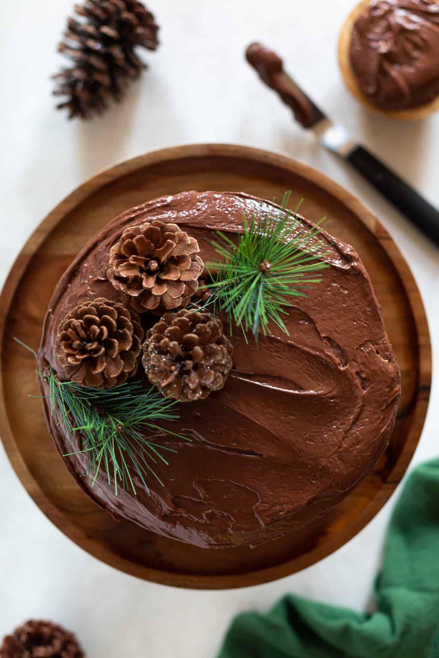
Question: How much distance separates the camera from the pinecone at pixel column 155, row 266? Answer in centimetres. A rough figure will do. Leave out the unit.
Answer: 50

Question: Distance of the pinecone at pixel column 155, row 266 relative to the chocolate cake at pixel column 262, row 397? Answer in centimetres. A rough figure will do. Leave out the unit.
Answer: 10

Question: What's the z-distance of the chocolate cake at pixel column 262, row 397 from the camera? Answer in centimetres. A rough figure will do. Leave out the unit.
Answer: 54

Question: Pixel column 235, row 420: more than 110cm from the lens or not?
Answer: no

Question: Along the viewing direction, how far away is pixel column 248, row 461? Answer in centimetres. A rough figure will do. Leave out the unit.
Answer: 54

Question: From the camera, how far is pixel column 288, row 227? Answer in centimetres. A rough figure will do. Leave out the unit.
Answer: 55

